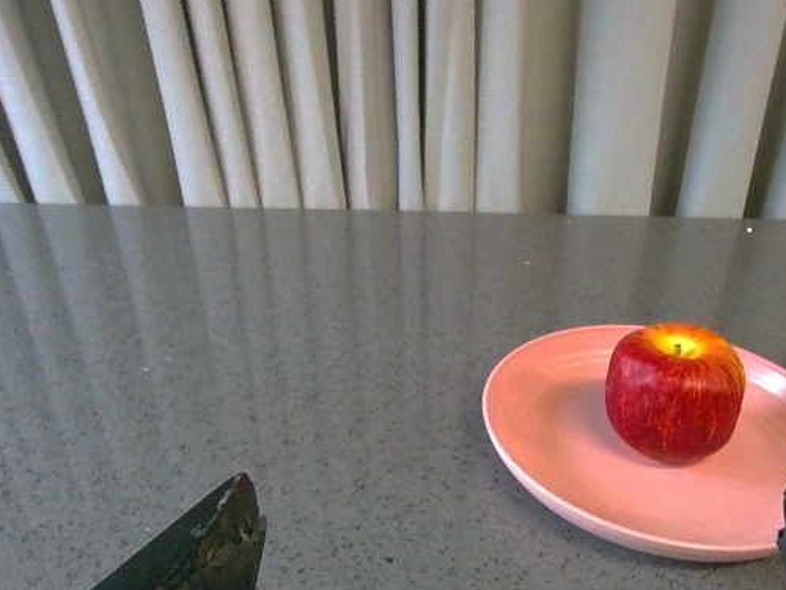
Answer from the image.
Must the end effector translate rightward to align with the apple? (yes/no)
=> yes
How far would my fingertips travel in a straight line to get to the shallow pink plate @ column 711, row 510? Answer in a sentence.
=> The distance separating the shallow pink plate from the fingertips is 10in.
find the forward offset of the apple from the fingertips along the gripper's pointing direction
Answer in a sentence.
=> Measured along the approach axis, the fingertips are short of the apple by 7in.
